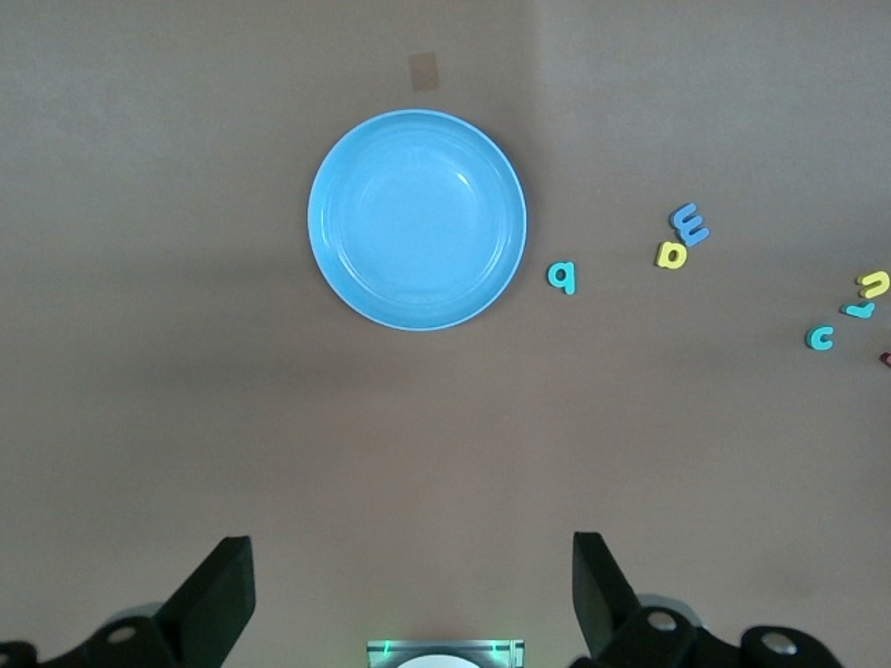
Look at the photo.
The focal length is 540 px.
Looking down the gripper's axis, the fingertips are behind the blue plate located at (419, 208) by 353 mm.
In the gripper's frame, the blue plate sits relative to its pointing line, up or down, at 155 mm up.
